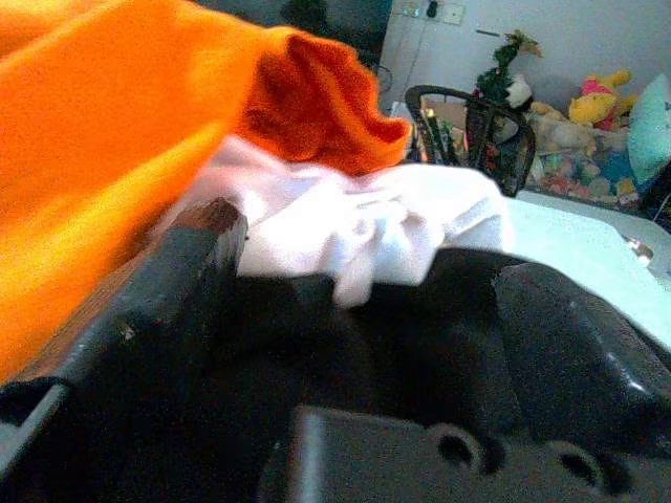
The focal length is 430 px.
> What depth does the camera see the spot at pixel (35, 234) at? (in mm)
88 mm.
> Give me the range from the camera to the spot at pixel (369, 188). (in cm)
16.7 cm.
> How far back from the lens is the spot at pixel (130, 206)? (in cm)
8.9 cm.
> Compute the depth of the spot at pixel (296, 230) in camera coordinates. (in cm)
11.5 cm.
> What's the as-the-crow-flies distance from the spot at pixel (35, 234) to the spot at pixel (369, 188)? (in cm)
11.2 cm.
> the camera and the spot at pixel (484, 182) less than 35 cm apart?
Yes.
